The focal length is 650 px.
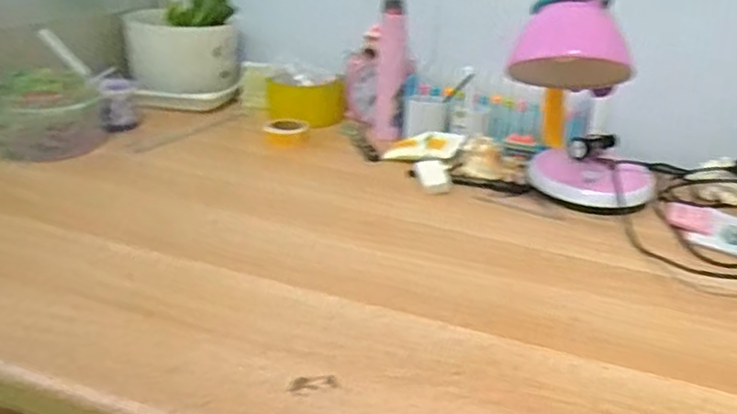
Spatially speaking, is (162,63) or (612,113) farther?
(162,63)

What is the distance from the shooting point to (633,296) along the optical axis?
0.524 meters

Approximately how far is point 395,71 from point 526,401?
1.661 ft

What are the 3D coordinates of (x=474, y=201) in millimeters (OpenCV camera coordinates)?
(113, -6, 683)

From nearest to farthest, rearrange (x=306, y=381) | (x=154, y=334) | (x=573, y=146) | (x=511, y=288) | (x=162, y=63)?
(x=306, y=381) < (x=154, y=334) < (x=511, y=288) < (x=573, y=146) < (x=162, y=63)

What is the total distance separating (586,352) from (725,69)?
479 millimetres

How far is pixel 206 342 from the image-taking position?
46.5 cm

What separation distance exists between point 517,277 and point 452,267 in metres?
0.057

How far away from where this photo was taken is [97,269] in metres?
0.552

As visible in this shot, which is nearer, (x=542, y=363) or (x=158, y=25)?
(x=542, y=363)

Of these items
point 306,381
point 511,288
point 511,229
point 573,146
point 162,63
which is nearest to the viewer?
point 306,381

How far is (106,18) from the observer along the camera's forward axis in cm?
103.9

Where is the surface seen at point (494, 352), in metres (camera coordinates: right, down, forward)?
(0.090, 0.104, 0.453)

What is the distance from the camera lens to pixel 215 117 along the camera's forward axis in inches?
35.76

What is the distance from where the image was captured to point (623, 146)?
0.792 meters

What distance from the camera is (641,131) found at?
30.77 inches

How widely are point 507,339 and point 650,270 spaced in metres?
0.184

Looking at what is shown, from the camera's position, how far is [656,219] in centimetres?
64.8

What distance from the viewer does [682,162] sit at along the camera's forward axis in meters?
0.778

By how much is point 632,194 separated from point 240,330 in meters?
0.415

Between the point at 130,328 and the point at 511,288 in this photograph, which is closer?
the point at 130,328

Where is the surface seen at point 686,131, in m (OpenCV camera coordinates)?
(0.402, -0.095, 0.770)

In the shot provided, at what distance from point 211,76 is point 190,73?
2.6cm
